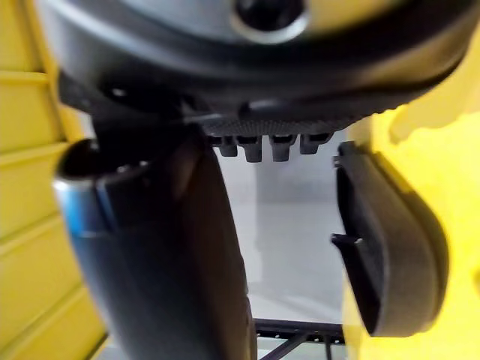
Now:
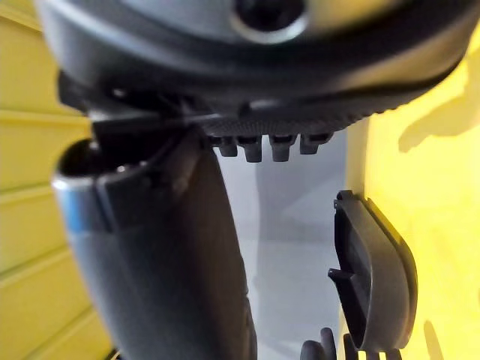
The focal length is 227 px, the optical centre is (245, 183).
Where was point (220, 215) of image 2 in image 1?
on the gripper
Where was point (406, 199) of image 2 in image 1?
[453, 120]
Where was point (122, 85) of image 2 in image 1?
on the gripper
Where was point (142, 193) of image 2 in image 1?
on the gripper
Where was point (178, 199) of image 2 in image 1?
on the gripper
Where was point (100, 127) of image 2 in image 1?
on the gripper
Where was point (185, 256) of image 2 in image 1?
on the gripper
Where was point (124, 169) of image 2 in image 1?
on the gripper
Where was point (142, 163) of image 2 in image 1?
on the gripper
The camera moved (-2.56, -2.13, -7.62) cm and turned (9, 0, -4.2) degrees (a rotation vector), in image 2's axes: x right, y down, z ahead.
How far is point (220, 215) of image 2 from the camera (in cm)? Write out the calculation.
Same point in image 1: it moves with the camera, so can't triangulate
Depth ≈ 6.9 cm
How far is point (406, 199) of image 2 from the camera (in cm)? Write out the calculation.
Same point in image 1: (453, 120)
Lens distortion: small
Without the rotation = (453, 120) rotated by (-9, 0, 4.2) degrees = (450, 172)
Shift in x = 450 - 406 = 44 px
Pixels from centre = 450 - 245 = 205 px
Depth = (focal length * move right - pixels from centre * move ahead) / shift = (227 * (-2.56) - 205 * (-7.62)) / 44 = (-581.12 - (-1562.1)) / 44 = 980.98 / 44 = 22.3 cm
